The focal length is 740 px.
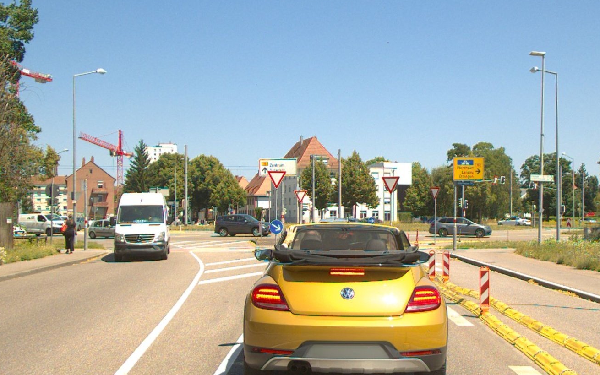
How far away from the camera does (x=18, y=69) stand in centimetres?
3558

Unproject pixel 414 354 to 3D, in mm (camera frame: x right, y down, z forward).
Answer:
(898, 1251, 5743)

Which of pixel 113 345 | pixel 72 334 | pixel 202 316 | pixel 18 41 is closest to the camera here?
pixel 113 345

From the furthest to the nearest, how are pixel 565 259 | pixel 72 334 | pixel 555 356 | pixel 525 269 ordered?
pixel 565 259
pixel 525 269
pixel 72 334
pixel 555 356

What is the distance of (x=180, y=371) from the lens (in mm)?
7386

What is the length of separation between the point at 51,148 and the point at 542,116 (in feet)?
99.0

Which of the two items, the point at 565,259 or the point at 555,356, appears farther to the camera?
the point at 565,259

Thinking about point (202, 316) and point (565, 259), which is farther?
point (565, 259)

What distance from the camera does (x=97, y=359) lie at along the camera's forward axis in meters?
8.25

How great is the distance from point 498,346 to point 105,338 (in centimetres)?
501

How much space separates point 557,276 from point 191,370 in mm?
13340

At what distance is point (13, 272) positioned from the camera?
21.8 m

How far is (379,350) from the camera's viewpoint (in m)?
5.85

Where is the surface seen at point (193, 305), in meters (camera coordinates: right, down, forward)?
(-1.86, 1.98, 13.14)

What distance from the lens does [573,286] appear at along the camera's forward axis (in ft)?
51.9

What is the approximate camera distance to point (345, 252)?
7.27 metres

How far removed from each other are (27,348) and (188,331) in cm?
198

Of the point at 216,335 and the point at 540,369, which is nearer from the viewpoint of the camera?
the point at 540,369

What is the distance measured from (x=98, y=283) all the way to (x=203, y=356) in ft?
36.8

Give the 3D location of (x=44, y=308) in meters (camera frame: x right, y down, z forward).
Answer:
(-4.52, 2.05, 13.40)

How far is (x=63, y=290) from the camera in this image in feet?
55.0

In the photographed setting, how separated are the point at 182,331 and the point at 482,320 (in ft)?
14.6

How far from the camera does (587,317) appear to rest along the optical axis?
11.3 metres
